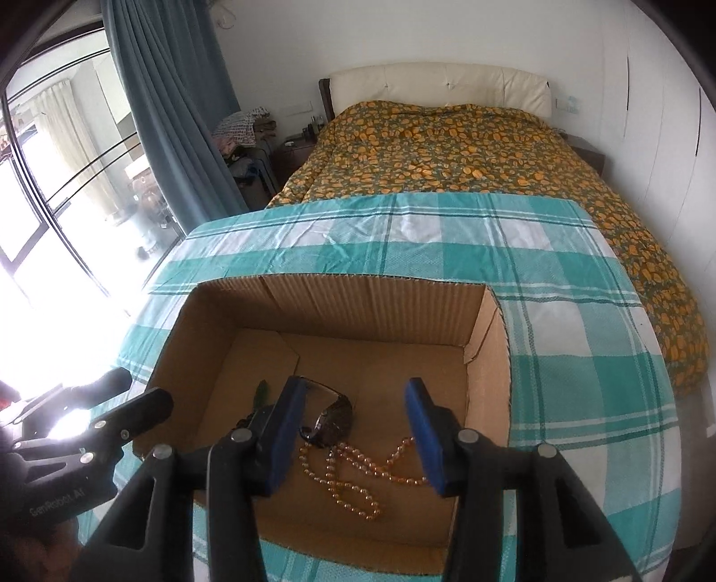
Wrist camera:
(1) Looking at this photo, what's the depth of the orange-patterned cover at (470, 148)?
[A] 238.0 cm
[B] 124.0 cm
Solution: B
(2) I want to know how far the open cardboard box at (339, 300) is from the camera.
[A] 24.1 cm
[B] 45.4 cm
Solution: A
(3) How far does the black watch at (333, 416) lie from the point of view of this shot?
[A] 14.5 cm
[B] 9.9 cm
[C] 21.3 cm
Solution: C
